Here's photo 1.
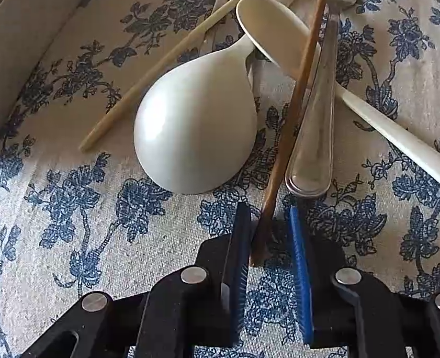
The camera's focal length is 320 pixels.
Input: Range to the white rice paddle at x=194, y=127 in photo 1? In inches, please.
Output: 4.9
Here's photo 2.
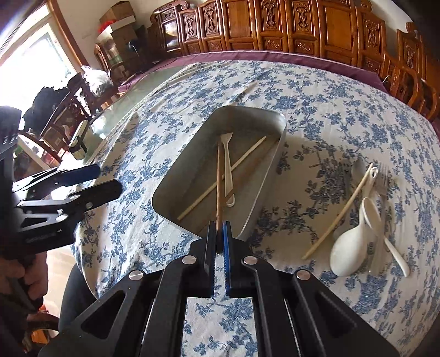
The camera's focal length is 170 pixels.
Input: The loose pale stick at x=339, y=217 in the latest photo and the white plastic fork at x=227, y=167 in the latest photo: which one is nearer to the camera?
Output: loose pale stick
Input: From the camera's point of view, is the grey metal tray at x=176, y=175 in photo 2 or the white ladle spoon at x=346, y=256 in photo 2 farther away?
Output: grey metal tray
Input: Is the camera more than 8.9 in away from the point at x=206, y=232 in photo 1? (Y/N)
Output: N
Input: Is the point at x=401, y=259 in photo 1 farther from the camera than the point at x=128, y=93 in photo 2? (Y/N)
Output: N
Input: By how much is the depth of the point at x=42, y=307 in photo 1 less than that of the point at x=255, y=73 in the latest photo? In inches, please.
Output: 11.8
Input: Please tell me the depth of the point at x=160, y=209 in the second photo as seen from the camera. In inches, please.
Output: 8.2
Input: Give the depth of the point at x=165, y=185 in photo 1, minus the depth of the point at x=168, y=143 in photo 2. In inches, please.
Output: -7.7
